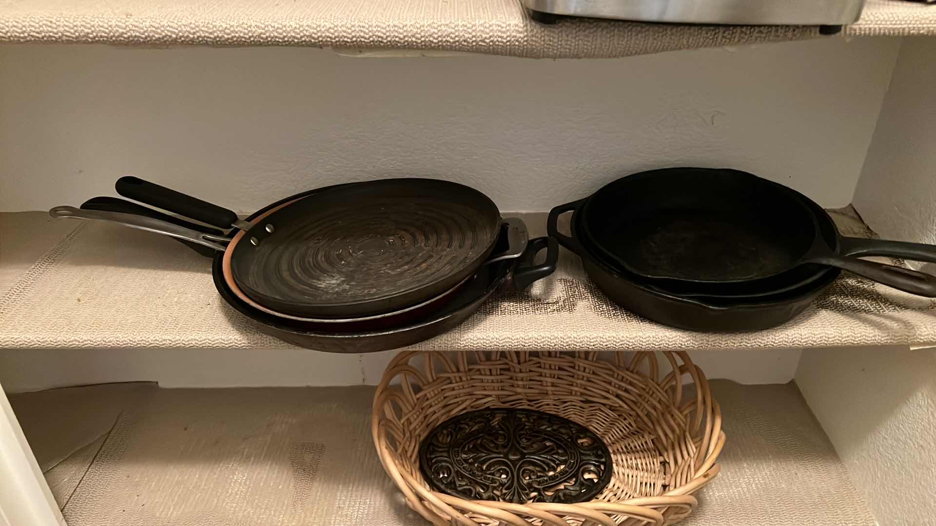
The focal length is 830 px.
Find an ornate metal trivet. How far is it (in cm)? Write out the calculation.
Location: (515, 458)
Endpoints: (419, 452), (610, 463)
Apparent size = √((610 - 419)² + (463 - 452)²) = 191 px
Real size ≈ 23.2 cm
Distance from the camera = focal length × real size / apparent size = 830 × 23.2 / 191 = 100.8 cm
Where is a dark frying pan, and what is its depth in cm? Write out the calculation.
Location: (214, 247)
Endpoints: (53, 214), (517, 254)
Apparent size = √((517 - 53)² + (254 - 214)²) = 466 px
Real size ≈ 48.3 cm
Distance from the camera = focal length × real size / apparent size = 830 × 48.3 / 466 = 86.0 cm
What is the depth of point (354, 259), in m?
0.870
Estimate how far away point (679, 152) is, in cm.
98.5
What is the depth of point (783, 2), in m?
0.656
